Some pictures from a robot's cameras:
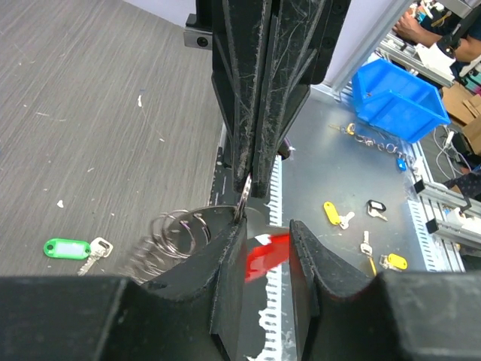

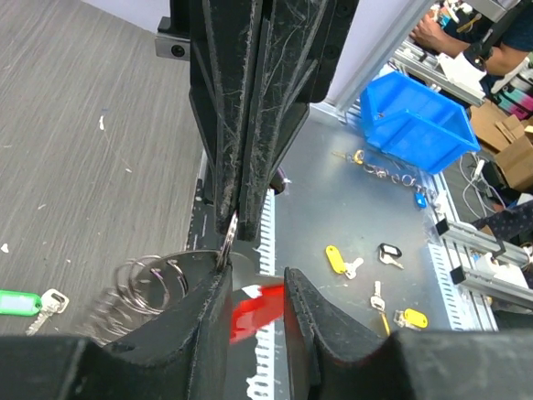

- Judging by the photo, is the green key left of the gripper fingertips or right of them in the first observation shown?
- Left.
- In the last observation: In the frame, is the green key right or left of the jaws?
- Left.
